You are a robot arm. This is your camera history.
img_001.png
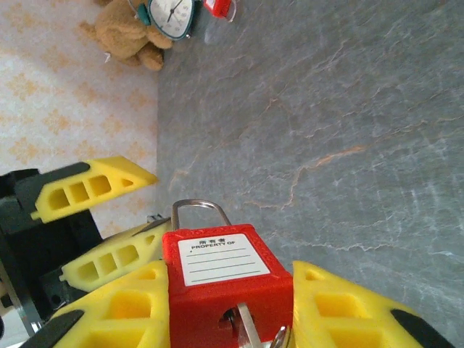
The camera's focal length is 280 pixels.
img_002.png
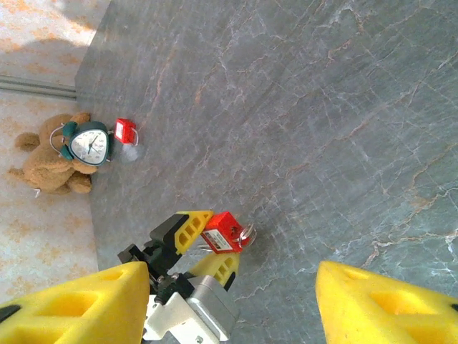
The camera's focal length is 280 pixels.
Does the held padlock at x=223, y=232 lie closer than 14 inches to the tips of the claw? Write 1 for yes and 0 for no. 1
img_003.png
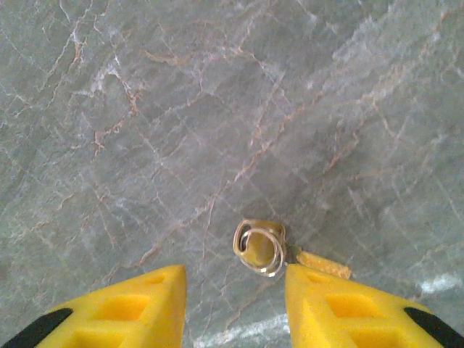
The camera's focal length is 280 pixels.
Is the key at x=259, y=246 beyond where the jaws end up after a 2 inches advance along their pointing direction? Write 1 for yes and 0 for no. 0
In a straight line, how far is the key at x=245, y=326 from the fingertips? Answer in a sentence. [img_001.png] It's 0.7 inches.
